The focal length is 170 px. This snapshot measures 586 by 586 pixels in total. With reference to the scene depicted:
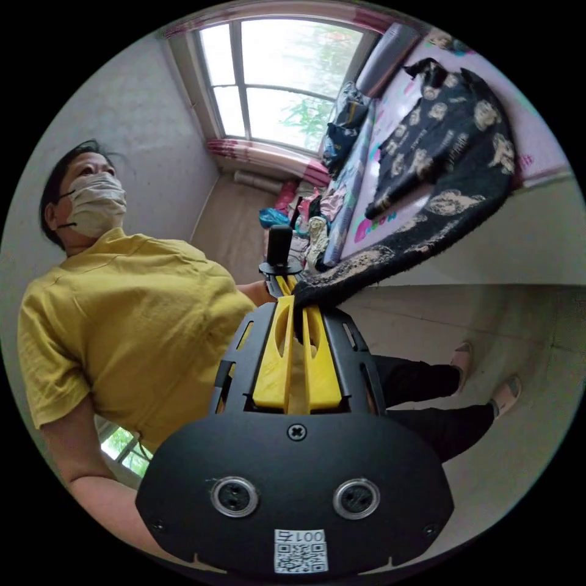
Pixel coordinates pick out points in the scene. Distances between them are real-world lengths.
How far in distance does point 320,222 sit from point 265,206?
2.657 metres

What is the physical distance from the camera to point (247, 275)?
10.922 ft

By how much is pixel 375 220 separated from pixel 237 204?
11.837 feet

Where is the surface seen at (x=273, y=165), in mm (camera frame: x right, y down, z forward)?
(-318, -2344, 2553)

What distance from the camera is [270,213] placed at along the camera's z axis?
2.839 metres

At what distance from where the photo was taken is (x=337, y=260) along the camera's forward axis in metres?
0.911

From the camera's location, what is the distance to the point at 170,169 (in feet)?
6.231

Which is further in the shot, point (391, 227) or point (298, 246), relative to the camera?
point (298, 246)

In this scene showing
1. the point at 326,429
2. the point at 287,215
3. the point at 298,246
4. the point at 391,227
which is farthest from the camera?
the point at 287,215

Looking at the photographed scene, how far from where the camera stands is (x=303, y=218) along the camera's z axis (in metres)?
1.989

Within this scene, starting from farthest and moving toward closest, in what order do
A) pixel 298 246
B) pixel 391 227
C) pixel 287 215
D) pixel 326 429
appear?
pixel 287 215 → pixel 298 246 → pixel 391 227 → pixel 326 429

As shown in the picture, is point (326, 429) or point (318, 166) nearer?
point (326, 429)

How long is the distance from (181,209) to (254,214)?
59.08 inches

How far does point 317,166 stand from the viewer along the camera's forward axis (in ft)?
7.587

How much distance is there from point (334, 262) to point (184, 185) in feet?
10.710

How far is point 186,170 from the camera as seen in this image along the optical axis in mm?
2243

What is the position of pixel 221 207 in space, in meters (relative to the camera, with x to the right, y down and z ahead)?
(-1.557, -1.990, 3.378)

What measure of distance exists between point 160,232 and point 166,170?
1084 millimetres

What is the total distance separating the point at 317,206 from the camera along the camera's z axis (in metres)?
1.281

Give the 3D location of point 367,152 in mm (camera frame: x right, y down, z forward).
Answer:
(532, -1011, 886)

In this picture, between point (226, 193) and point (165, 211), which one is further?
point (226, 193)

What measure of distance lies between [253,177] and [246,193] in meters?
0.390

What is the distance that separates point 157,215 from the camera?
213.3 centimetres
